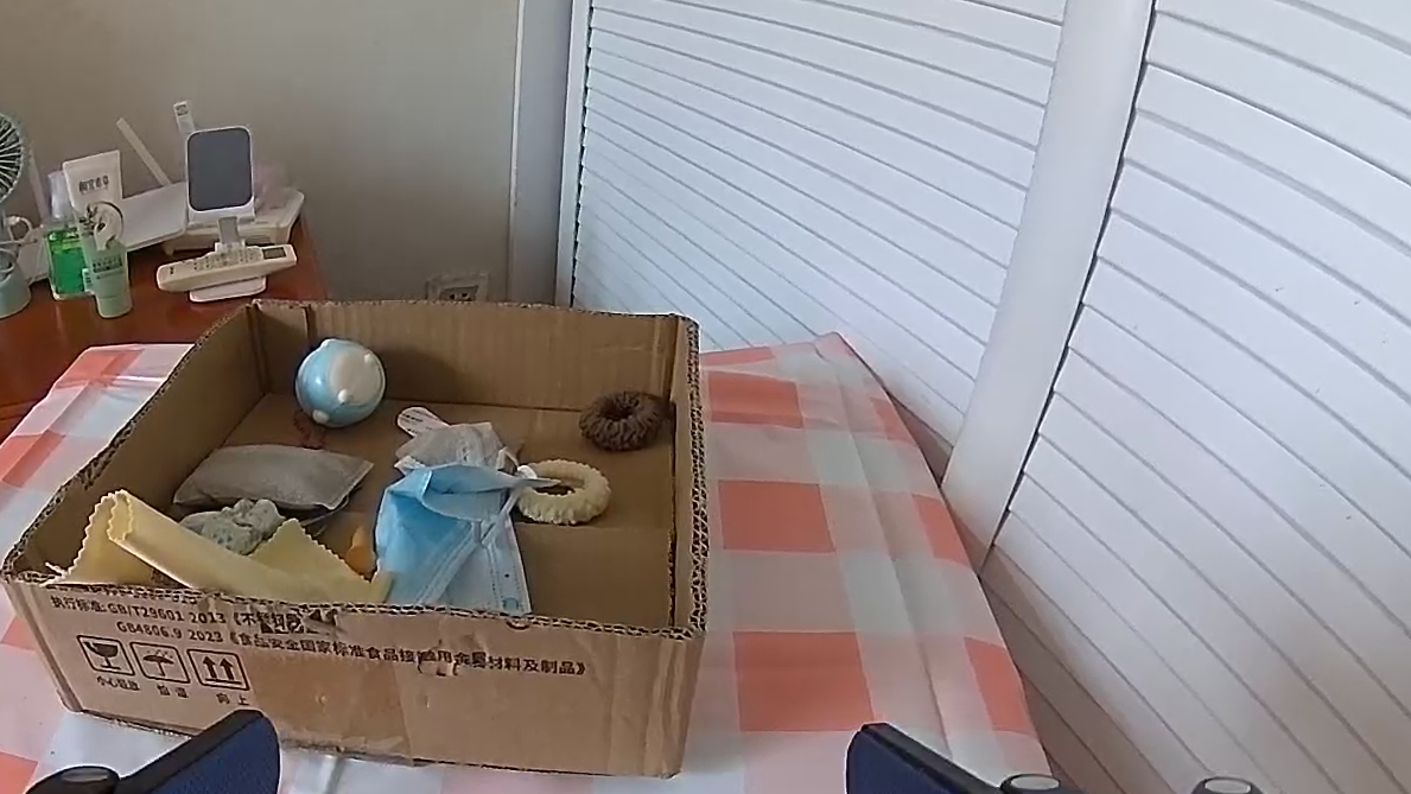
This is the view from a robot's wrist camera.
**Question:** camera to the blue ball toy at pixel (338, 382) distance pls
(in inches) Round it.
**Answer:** 17 inches

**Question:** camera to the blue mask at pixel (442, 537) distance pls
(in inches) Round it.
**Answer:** 14 inches

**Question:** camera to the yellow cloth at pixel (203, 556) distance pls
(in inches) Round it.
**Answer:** 11 inches

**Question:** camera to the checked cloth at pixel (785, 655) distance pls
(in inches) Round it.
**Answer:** 14 inches

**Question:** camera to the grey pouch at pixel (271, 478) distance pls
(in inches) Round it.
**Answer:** 15 inches

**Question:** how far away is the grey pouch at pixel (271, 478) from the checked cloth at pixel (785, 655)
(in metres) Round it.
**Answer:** 0.24 metres

